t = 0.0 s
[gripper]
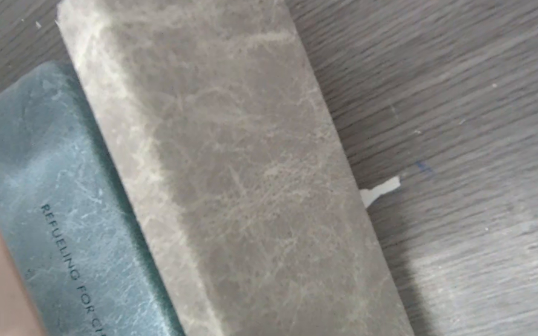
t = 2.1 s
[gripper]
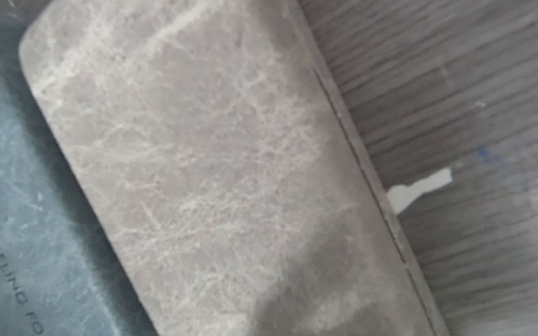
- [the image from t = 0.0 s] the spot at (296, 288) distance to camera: 0.106m
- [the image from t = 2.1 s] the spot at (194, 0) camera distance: 0.082m
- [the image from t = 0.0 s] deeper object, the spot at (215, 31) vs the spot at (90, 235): the spot at (90, 235)
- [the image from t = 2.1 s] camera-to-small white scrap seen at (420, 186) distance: 0.109m
